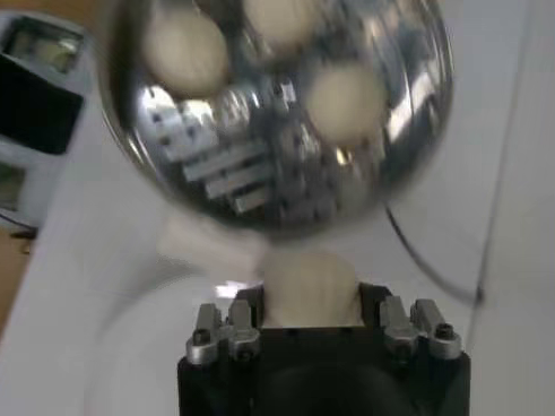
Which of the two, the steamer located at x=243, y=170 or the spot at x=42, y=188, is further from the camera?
The spot at x=42, y=188 lies farther out.

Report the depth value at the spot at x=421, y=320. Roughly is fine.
Estimated at 17 centimeters.

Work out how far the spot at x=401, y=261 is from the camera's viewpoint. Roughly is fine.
About 52 centimeters.

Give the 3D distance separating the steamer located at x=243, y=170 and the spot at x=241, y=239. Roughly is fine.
I'd say 8 centimeters.

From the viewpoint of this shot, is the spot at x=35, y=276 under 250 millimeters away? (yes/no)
no

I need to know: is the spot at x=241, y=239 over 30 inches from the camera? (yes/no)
no

